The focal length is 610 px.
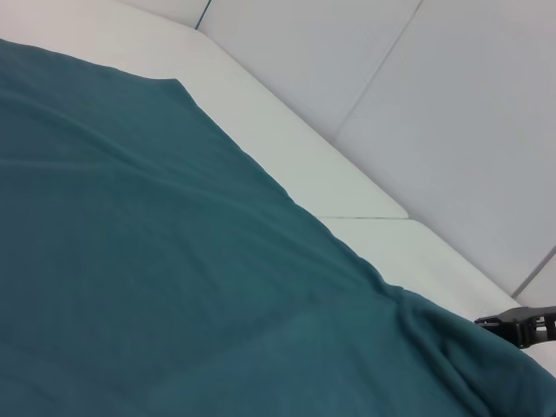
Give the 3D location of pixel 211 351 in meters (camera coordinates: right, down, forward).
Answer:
(-0.043, 0.092, 0.396)

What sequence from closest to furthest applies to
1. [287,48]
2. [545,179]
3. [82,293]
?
1. [82,293]
2. [545,179]
3. [287,48]

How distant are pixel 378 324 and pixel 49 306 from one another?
303 mm

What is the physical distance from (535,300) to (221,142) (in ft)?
1.531

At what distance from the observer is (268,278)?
51.7cm

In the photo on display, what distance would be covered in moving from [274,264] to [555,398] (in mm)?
249

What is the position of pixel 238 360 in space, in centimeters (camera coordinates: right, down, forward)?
(-2.6, 10.0, 40.3)

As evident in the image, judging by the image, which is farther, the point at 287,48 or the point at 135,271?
the point at 287,48

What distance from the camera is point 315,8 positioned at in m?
1.029

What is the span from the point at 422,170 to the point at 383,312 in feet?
1.300

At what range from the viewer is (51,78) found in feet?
2.037

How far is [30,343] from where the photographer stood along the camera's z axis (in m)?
0.321

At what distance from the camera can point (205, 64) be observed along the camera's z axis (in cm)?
100.6

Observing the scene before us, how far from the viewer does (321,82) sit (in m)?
1.032

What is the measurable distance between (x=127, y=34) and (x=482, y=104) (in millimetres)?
522

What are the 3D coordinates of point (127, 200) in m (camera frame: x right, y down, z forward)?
(-0.122, -0.006, 0.499)

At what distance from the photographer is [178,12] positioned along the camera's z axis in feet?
3.734

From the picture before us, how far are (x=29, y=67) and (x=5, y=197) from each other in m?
0.249

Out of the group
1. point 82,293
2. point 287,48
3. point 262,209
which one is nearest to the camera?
point 82,293

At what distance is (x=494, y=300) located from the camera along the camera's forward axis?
0.794 meters

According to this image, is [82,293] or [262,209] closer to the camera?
[82,293]

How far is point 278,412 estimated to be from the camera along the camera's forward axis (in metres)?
0.382

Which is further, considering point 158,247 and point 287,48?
point 287,48
